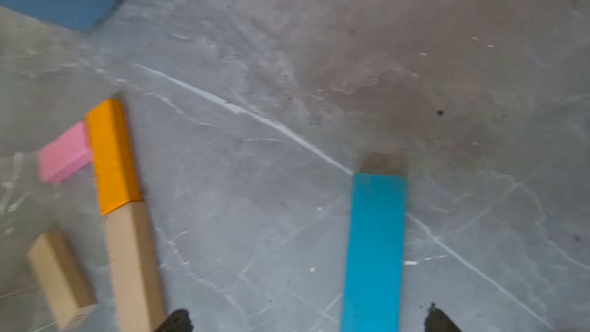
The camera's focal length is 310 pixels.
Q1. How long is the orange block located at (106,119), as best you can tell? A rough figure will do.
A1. 3 in or so.

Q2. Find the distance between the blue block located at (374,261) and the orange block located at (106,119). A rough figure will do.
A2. They're about 9 in apart.

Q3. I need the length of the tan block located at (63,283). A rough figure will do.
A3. I'd guess 3 in.

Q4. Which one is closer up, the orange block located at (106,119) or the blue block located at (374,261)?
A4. The blue block.

